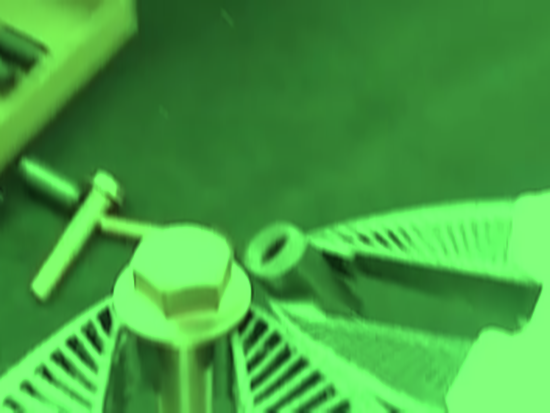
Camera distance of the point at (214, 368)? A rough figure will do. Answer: Around 5 inches
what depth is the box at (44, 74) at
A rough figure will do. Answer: Around 16 inches
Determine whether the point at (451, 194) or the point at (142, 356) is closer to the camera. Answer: The point at (142, 356)
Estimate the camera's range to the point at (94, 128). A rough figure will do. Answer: Around 16 inches
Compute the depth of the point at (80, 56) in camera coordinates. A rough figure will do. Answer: Around 16 inches
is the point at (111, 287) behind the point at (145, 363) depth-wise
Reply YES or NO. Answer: YES
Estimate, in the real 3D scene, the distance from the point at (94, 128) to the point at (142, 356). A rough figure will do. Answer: Around 13 inches
